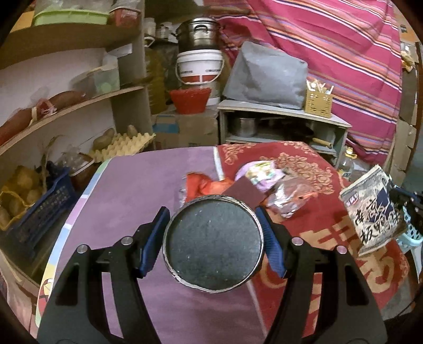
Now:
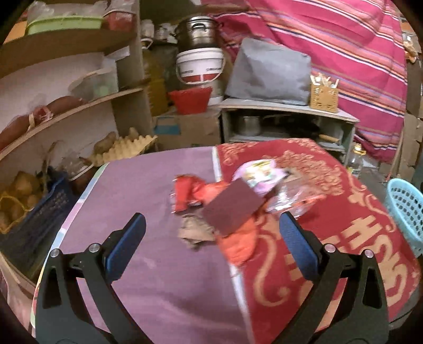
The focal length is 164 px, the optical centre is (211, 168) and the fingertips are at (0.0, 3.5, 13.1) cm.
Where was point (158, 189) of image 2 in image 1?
[165, 185]
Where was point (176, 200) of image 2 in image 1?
[185, 196]
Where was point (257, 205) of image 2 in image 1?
[260, 200]
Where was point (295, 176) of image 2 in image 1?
[291, 176]
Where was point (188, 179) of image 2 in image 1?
[197, 176]
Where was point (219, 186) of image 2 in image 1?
[224, 184]
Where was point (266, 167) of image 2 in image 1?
[267, 168]
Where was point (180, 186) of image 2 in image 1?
[190, 183]
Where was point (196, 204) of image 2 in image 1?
[204, 199]
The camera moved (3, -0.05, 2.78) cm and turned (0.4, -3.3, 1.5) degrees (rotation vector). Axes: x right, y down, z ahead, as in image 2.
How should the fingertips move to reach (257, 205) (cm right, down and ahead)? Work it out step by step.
In image 1: (260, 200)
Lens distortion: small
Without the rotation = (260, 200) rotated by (-0.4, 3.3, -1.5) degrees = (271, 200)
Shift in x = 271 − 257 = 14 px
Pixels from centre = 271 − 211 = 60 px
Depth = (focal length × move right − pixels from centre × move ahead) / shift = (164 × 3 − 60 × 2.78) / 14 = (492 − 166.8) / 14 = 325.2 / 14 = 23.2 cm
Right of the camera ≈ 6.9 cm
Down from the camera ≈ 5.4 cm
Offset = (right, down, depth) − fingertips = (6.9, 5.4, 23.2) − (0.0, 3.5, 13.1) = (6.9, 1.9, 10.1) cm
Would the fingertips close on that exact spot? no
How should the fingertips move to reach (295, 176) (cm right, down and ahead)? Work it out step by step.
In image 1: (291, 176)
Lens distortion: small
Without the rotation = (291, 176) rotated by (-0.4, 3.3, -1.5) degrees = (303, 175)
Shift in x = 303 − 295 = 8 px, too small to triangulate
Depth ≈ 27.5 cm
Right of the camera ≈ 15.6 cm
Down from the camera ≈ 1.6 cm
Offset = (right, down, depth) − fingertips = (15.6, 1.6, 27.5) − (0.0, 3.5, 13.1) = (15.6, -1.9, 14.4) cm
Would the fingertips close on that exact spot? no
